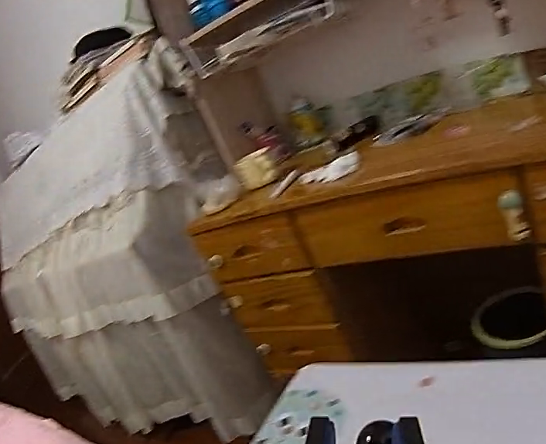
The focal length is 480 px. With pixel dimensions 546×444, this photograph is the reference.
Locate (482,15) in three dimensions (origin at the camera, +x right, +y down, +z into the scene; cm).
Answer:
(51.4, -57.0, 107.8)

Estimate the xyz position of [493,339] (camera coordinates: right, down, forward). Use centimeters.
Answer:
(53.1, 27.5, 103.0)

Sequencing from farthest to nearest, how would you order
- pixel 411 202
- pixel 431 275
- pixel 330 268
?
pixel 431 275 → pixel 330 268 → pixel 411 202

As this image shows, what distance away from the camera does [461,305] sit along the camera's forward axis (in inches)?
51.47

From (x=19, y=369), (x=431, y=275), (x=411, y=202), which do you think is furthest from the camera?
(x=19, y=369)

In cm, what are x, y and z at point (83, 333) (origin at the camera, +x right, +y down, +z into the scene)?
(-72.5, 38.6, 165.4)

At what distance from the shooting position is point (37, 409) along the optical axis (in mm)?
2553

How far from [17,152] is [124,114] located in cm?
98.1

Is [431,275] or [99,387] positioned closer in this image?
[431,275]

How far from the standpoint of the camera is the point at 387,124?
1351 millimetres

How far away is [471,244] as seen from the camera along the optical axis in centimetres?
82.1

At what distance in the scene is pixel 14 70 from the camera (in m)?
2.349

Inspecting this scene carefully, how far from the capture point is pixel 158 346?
57.75 inches

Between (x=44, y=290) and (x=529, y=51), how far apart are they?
1.884 m

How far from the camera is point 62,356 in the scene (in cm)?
193.3

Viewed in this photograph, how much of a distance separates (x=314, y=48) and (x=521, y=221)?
0.891 metres

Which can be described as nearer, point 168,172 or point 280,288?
point 280,288

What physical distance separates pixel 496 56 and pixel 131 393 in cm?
164.0

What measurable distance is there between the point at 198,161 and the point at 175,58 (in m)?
0.317

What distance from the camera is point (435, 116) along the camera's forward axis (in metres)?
1.138

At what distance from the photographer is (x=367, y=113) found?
55.22 inches

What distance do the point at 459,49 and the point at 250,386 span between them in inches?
46.06

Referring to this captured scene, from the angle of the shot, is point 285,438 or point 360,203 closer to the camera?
point 285,438
